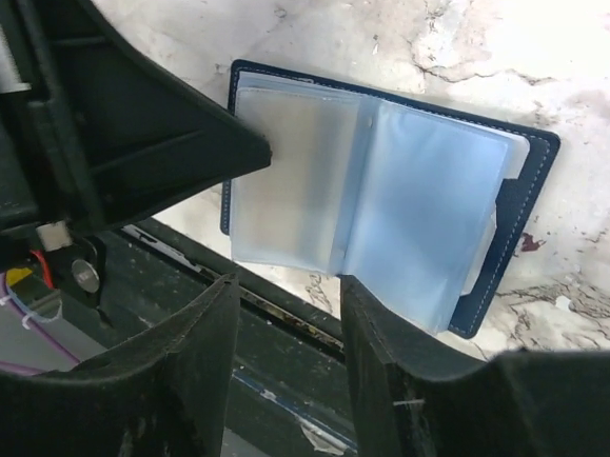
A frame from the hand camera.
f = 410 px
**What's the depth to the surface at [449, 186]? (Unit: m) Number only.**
0.172

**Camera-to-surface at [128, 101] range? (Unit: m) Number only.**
0.142

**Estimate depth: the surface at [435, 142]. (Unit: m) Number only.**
0.171

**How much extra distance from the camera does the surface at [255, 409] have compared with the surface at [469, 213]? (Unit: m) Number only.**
0.144

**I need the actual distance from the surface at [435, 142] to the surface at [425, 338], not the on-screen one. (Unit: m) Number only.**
0.106

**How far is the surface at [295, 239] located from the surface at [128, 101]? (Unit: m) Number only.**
0.113

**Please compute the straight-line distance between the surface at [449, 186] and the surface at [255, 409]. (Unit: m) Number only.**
0.232

